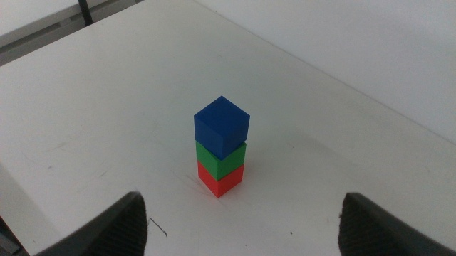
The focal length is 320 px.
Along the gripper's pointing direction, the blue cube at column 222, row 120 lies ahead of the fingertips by 26.8 cm.
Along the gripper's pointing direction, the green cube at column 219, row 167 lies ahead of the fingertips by 28.3 cm.
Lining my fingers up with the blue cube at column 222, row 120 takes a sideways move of 1.4 cm left.
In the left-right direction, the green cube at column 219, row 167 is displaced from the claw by 2.0 cm left.
